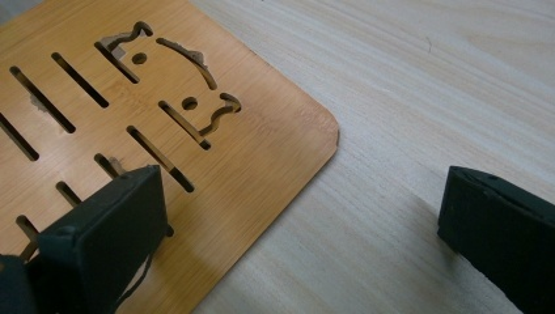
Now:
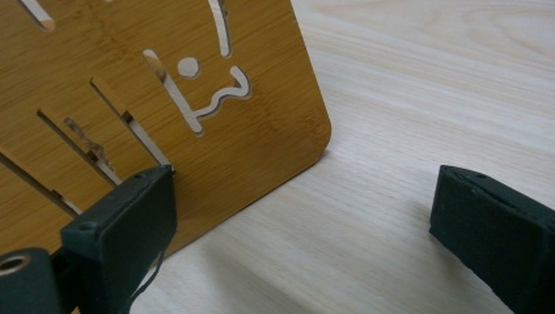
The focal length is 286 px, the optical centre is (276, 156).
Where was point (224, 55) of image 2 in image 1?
moved
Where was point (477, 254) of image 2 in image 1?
on the gripper
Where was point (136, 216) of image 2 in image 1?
on the gripper
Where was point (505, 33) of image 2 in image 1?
out of view
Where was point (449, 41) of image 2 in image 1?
out of view
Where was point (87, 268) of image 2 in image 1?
on the gripper
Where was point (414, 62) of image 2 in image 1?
out of view
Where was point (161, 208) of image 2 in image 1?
on the gripper
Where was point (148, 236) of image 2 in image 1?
on the gripper
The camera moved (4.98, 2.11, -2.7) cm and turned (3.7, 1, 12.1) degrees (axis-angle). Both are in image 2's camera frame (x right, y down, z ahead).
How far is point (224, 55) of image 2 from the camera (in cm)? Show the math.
Match in image 1: it moved, so can't triangulate
Estimated depth ~ 7.7 cm
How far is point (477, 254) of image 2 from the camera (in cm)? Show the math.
Match in image 1: it moves with the camera, so can't triangulate
Estimated depth ~ 7.3 cm
